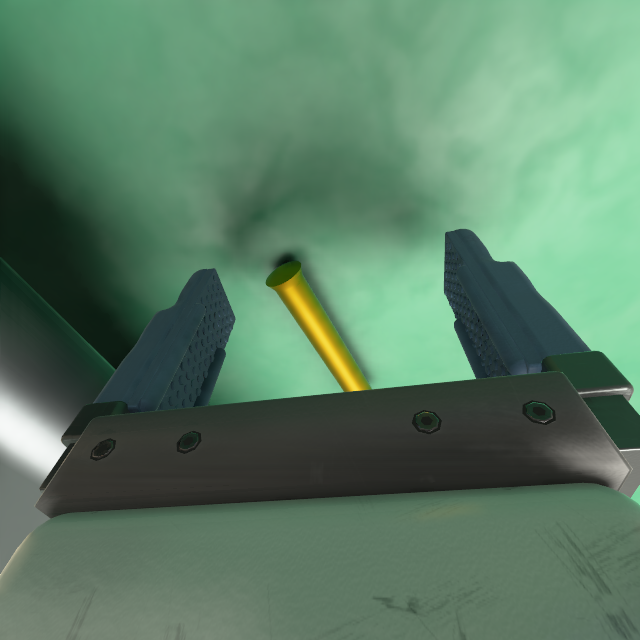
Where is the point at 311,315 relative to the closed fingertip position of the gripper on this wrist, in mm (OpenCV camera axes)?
(-9, 15, 27)

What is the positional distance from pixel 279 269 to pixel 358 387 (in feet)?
0.291

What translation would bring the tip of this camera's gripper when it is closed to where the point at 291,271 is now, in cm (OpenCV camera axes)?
(-1.8, -0.5, 1.5)

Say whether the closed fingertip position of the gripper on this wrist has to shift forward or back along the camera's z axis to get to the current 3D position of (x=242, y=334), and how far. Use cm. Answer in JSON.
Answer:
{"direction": "forward", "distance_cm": 5.8}

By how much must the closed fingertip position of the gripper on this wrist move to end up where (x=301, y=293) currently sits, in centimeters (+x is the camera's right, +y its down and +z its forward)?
(-1.4, 0.5, 2.0)

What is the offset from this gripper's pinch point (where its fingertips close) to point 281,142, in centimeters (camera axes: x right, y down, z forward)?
(-2.1, -5.6, -0.5)

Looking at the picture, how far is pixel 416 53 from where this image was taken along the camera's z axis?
0.128m

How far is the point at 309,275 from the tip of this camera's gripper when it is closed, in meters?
0.034

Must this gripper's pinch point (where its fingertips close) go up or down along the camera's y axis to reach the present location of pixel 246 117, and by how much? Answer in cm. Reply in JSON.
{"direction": "up", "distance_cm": 6.4}

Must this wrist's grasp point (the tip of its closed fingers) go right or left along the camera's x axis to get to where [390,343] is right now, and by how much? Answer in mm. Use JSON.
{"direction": "right", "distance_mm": 38}

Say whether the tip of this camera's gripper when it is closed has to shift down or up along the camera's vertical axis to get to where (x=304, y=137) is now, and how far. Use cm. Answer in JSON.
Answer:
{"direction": "up", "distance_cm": 5.8}

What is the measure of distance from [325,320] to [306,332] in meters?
0.012

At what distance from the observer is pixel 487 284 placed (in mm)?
105

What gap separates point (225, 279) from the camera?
0.188 m

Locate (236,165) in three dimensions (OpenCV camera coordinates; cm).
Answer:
(-3.6, -6.7, 15.3)

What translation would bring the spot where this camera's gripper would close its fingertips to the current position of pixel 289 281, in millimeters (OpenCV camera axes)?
(-19, 0, 13)

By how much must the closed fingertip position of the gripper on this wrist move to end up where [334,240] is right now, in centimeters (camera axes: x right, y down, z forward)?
(0.3, -2.1, 2.0)

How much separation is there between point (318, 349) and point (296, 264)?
0.164 ft

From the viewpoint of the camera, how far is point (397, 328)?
20.4 centimetres

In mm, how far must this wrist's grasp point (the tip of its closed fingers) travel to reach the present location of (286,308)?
53
